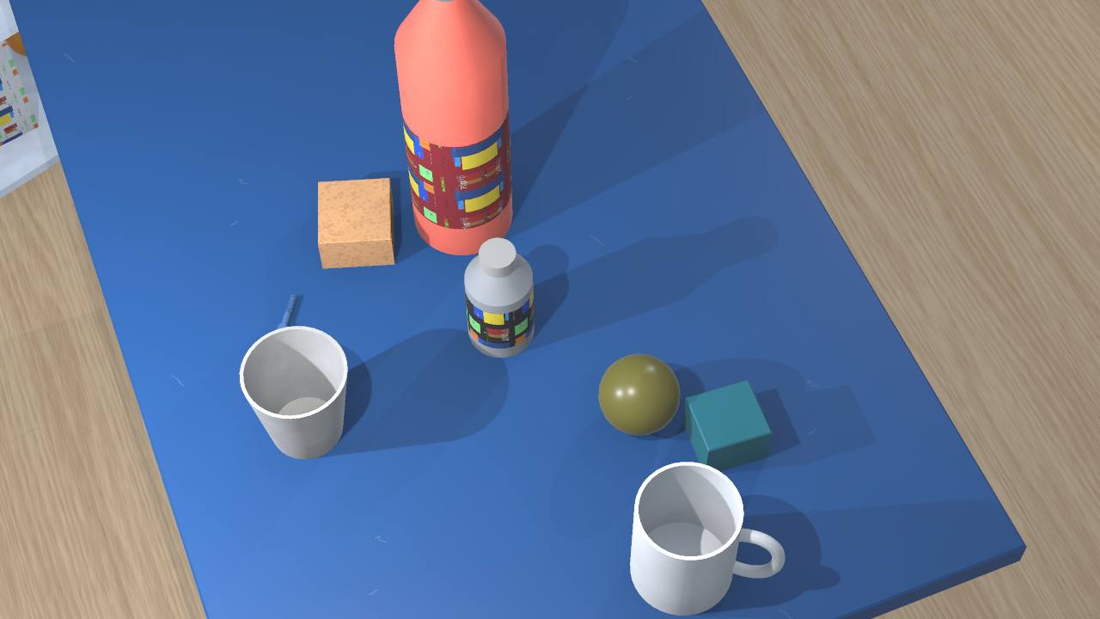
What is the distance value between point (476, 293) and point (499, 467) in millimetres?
144

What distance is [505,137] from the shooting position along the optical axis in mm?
1508

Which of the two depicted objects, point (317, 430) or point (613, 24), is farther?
point (613, 24)

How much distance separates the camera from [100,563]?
226.9 cm

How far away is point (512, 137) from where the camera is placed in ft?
5.489

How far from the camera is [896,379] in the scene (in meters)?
1.532

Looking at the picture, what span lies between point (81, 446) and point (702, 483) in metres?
1.207

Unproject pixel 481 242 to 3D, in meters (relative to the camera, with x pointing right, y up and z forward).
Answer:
(-0.060, 0.059, 1.591)

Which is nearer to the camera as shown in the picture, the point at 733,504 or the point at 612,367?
the point at 733,504

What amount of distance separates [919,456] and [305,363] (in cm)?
50.9

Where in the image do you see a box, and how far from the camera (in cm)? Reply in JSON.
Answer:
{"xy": [356, 223], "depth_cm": 157.3}

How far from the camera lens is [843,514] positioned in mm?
1464

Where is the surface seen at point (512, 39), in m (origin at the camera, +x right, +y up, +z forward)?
(-0.036, 0.258, 1.737)

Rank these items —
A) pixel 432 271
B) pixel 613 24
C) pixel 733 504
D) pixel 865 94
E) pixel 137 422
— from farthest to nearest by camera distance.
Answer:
pixel 865 94, pixel 137 422, pixel 613 24, pixel 432 271, pixel 733 504

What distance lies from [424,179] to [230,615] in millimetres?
390

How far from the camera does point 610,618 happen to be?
1416 mm

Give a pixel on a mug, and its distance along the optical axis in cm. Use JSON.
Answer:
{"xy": [692, 527], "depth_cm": 145.4}

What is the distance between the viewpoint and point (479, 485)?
1.480 meters

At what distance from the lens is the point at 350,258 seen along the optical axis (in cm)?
158.4
